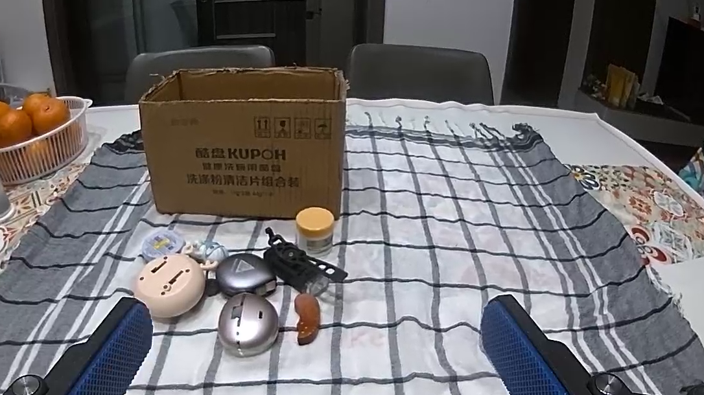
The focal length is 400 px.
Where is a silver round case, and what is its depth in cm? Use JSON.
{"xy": [246, 324], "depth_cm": 31.4}
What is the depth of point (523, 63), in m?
2.940
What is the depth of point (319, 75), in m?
0.533
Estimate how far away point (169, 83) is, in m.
0.503
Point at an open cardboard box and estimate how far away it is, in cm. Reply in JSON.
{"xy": [245, 154], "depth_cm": 43.6}
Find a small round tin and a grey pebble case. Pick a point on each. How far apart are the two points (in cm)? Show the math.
Small round tin: at (162, 243), depth ≈ 41.5 cm
Grey pebble case: at (243, 274), depth ≈ 36.7 cm
Gap across the image ≈ 10.3 cm
Depth gap = 41.5 - 36.7 = 4.8 cm
Total distance = √(gap across the image² + depth gap²) = √(10.3² + 4.8²) = 11.4 cm
